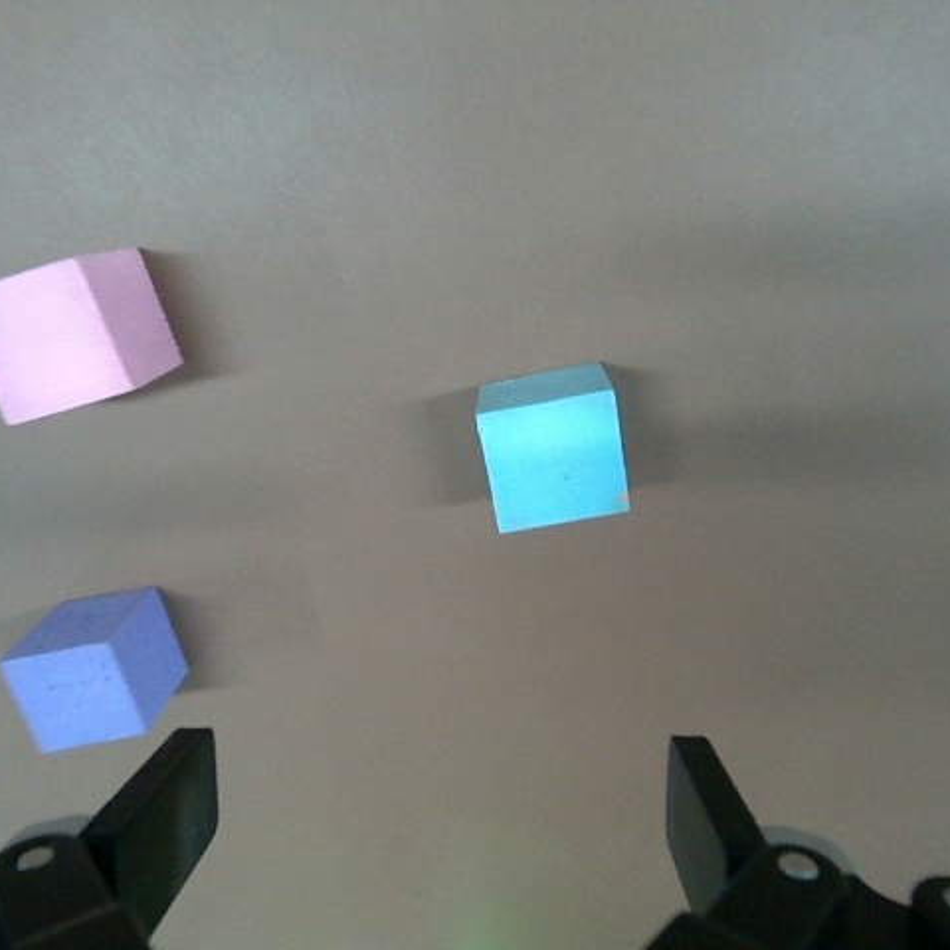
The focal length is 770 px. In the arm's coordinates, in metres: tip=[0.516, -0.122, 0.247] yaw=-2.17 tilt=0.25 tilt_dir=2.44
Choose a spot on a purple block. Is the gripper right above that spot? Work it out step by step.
Purple block: pixel (95, 669)
Going straight down, the gripper lands at: (481, 441)
Error right in the picture ≈ -0.199 m
Error up in the picture ≈ -0.102 m
Picture right, in the arm's axes = (cos(yaw), sin(yaw)) = (cos(-2.17), sin(-2.17)) = (-0.564, -0.826)
Picture up, in the arm's axes = (-sin(yaw), cos(yaw)) = (0.826, -0.564)
Move = error right × picture right + error up × picture up = -0.199 × (-0.564, -0.826) + (-0.102) × (0.826, -0.564) = (0.028, 0.222) m
New position = tip + move = (0.516, -0.122) + (0.028, 0.222) = (0.544, 0.100) m
Distance to move = √(0.028² + 0.222²) = 0.224 m
Lined up (within 0.02 m)? 0.224 ≥ 0.02, so no
